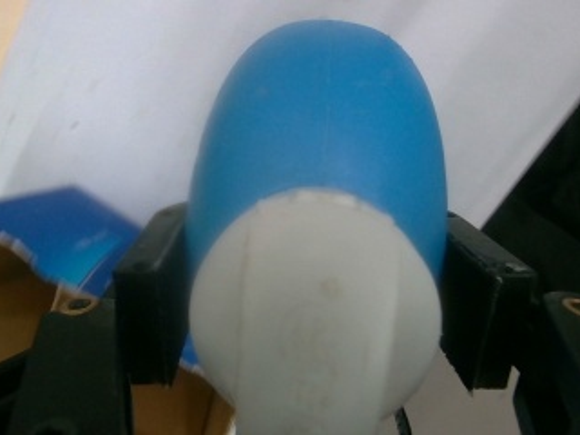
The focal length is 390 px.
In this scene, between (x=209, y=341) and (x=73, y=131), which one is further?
(x=73, y=131)

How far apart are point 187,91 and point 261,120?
1.105 ft

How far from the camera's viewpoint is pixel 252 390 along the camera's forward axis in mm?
57

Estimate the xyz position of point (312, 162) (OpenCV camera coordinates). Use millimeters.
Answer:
(4, -10, 72)

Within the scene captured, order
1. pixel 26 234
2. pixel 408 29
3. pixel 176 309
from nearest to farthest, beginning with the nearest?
pixel 176 309 < pixel 26 234 < pixel 408 29

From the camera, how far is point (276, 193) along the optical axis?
70 mm

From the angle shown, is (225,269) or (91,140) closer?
(225,269)

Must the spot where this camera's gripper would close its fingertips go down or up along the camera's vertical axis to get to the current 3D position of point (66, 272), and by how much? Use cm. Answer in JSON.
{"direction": "down", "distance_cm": 3.2}

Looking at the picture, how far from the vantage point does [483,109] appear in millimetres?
387

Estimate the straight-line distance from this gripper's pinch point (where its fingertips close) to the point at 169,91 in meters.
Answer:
0.324

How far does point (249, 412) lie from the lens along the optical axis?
2.27 inches

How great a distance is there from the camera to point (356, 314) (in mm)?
57

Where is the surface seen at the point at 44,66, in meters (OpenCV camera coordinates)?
(-0.248, -0.153, 0.379)

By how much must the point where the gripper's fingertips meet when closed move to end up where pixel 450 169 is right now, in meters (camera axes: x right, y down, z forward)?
(0.156, -0.055, 0.285)

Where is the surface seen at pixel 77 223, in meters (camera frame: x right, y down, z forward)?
(-0.189, 0.006, 0.336)

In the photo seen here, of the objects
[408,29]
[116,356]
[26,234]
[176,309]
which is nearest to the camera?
[116,356]

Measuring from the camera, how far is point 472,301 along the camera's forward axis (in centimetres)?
8.0

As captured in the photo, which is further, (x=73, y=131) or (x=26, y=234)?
(x=73, y=131)

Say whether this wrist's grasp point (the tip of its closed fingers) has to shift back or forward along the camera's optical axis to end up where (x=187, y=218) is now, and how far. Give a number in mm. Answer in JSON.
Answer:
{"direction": "back", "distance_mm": 28}

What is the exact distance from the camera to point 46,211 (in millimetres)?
322

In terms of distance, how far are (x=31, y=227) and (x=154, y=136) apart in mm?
150

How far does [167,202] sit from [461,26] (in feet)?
1.080

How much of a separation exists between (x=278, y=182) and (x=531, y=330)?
0.054 meters

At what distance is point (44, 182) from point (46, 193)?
67mm

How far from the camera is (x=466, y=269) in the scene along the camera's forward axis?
0.081 meters

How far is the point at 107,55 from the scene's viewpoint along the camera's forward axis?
14.82 inches

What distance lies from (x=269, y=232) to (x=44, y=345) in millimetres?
39
